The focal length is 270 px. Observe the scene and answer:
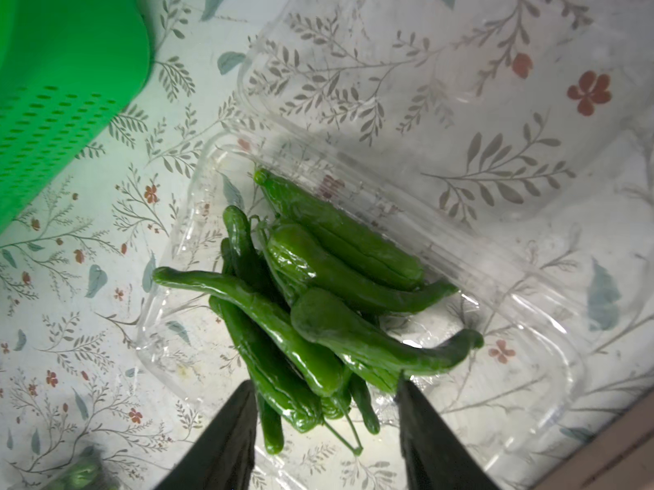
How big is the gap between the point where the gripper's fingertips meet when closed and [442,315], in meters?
0.090

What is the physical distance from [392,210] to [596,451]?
151 millimetres

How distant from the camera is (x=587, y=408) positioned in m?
0.142

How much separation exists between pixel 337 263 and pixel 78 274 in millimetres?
249

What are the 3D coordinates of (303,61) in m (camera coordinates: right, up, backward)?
(-0.014, 0.101, -0.161)

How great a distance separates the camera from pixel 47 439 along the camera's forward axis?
0.943ft

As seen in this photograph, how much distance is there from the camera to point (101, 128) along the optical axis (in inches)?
7.97

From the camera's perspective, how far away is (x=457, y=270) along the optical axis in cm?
15.2

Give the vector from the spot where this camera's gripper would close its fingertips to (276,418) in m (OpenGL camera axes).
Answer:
(-0.027, -0.033, -0.045)

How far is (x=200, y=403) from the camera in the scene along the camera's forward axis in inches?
8.67

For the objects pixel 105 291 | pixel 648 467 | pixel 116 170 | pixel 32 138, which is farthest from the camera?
pixel 105 291

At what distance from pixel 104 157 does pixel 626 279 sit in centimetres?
33.8

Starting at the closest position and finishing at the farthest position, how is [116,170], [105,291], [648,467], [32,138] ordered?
[648,467] < [32,138] < [116,170] < [105,291]

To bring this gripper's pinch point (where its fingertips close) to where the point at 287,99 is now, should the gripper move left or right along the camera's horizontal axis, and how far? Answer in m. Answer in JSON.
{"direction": "left", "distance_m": 0.025}

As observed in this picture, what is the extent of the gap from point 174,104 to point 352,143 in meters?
0.130

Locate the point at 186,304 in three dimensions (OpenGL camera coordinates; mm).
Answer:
(-106, -42, -211)

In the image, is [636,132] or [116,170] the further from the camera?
[116,170]

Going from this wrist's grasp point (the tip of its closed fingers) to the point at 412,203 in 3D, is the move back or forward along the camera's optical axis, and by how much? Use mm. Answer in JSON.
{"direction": "forward", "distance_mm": 58}

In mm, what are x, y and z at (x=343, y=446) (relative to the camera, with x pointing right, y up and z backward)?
(12, -127, -188)

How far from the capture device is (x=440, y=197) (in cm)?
14.9

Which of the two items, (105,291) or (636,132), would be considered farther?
(105,291)

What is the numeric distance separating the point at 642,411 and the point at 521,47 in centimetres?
17.2

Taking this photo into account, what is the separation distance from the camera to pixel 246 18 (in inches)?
6.59

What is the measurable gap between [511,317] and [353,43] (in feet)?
0.541

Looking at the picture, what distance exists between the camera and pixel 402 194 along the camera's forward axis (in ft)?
0.509

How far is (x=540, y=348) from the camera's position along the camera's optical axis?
0.476ft
